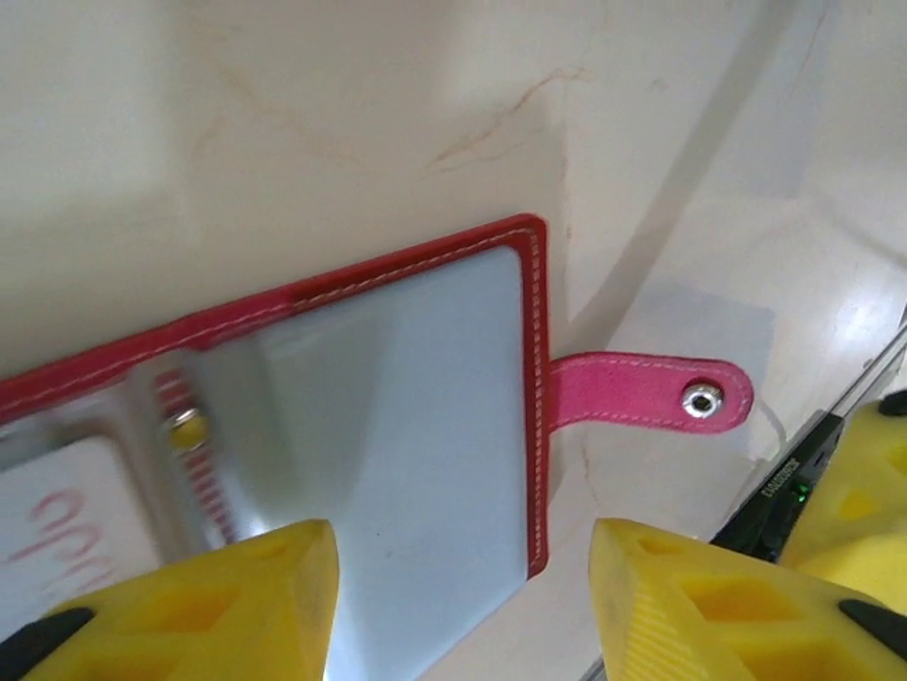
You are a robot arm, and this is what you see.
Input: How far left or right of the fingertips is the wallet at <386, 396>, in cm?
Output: 1.4 centimeters left.
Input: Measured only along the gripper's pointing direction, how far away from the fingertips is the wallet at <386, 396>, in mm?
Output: Around 17 millimeters.
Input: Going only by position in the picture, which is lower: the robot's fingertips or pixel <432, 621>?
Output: Pixel <432, 621>.
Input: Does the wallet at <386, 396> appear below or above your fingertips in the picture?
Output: Above.
